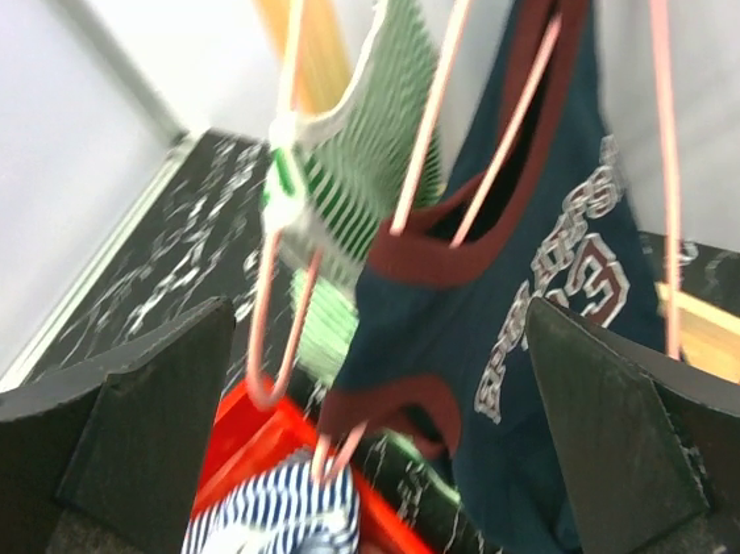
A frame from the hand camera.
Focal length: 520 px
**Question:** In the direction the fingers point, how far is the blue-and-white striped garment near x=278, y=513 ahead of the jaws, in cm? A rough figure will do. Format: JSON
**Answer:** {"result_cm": 2}

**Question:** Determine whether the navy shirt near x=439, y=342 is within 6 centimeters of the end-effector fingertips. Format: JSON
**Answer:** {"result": false}

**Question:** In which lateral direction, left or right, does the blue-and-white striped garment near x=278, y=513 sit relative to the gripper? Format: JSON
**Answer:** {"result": "left"}

